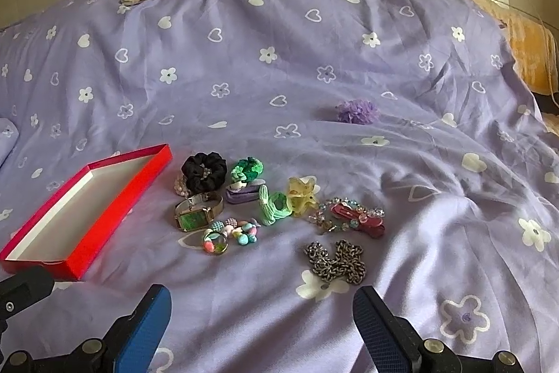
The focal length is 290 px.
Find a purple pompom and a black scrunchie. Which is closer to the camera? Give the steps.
Purple pompom: at (360, 110), depth ≈ 43.3 cm
Black scrunchie: at (206, 171), depth ≈ 36.5 cm
Depths: 36.5 < 43.3
Answer: black scrunchie
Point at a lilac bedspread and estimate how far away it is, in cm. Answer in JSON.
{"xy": [501, 248], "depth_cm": 18.9}
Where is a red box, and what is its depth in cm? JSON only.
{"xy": [64, 236], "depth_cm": 34.2}
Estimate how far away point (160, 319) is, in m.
0.100
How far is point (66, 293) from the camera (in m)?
0.202
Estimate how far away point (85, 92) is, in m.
0.599
